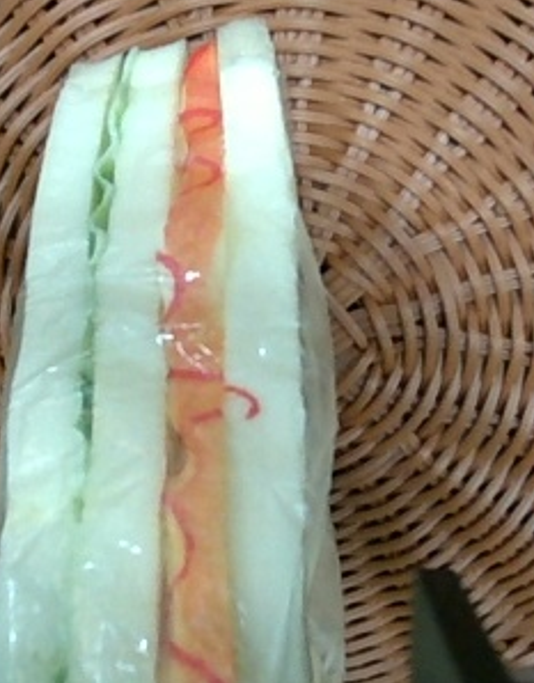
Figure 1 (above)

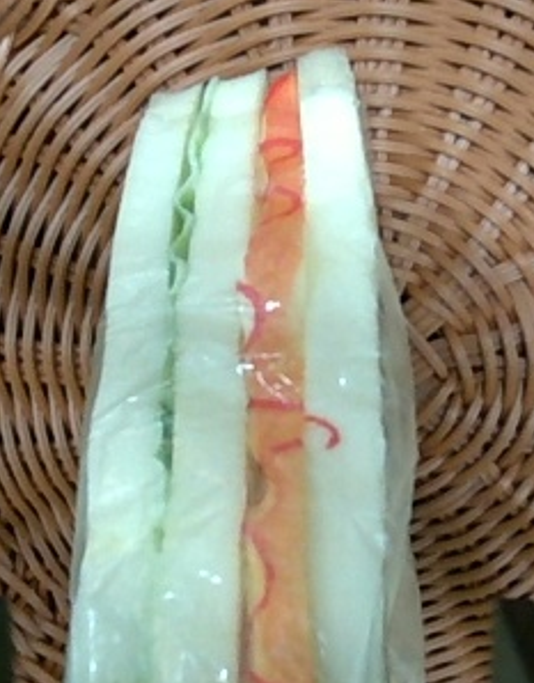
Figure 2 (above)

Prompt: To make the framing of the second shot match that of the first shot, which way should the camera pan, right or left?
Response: right

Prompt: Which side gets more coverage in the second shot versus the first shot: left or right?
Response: left

